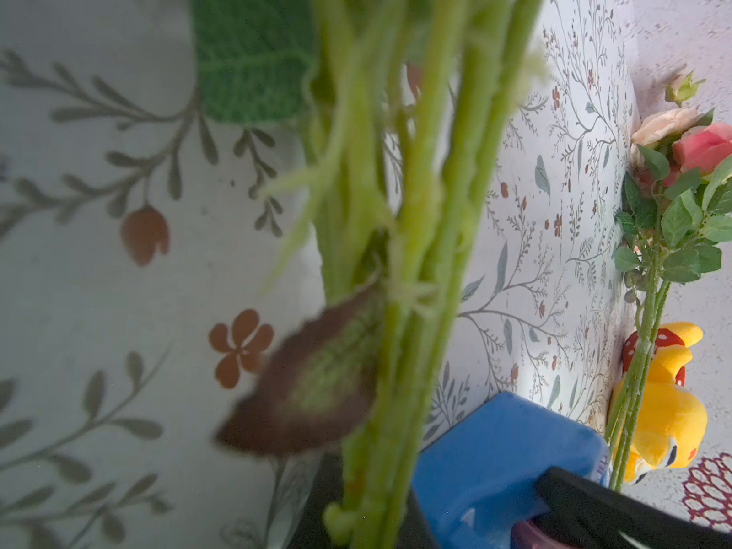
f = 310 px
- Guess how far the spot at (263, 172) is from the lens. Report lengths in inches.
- 2.9 in
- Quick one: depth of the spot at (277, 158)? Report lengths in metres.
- 0.075 m
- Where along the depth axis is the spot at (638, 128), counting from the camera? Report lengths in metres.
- 0.418 m
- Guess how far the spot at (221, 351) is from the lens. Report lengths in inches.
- 2.8 in
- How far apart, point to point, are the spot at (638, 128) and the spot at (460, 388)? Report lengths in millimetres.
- 489 mm
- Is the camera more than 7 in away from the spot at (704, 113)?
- Yep
